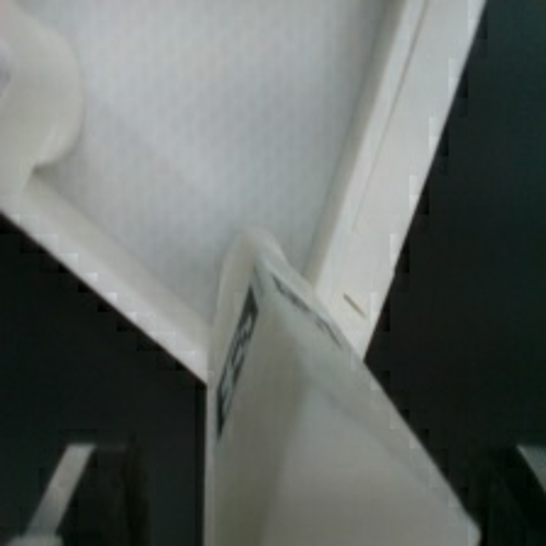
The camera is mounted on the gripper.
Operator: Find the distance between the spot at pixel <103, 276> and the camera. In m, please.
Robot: 0.15
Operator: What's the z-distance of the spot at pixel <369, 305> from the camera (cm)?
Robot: 16
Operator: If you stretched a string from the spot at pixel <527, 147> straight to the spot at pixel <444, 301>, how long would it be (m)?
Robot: 0.06
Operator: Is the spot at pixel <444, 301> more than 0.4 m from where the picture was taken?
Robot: No
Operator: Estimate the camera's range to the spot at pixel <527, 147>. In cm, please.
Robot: 19
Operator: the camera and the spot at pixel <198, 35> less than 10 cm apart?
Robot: No
